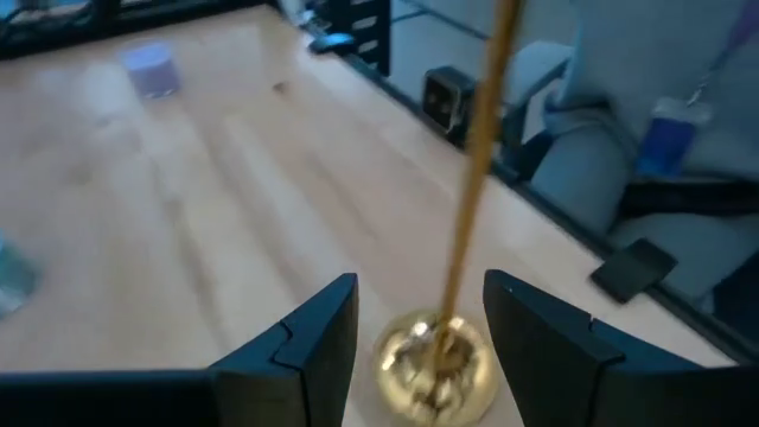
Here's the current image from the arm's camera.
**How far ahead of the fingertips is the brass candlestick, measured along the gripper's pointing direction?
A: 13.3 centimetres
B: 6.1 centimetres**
B

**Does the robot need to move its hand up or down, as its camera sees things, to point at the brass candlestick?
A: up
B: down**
B

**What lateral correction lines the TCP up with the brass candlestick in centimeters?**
1.7 centimetres to the right

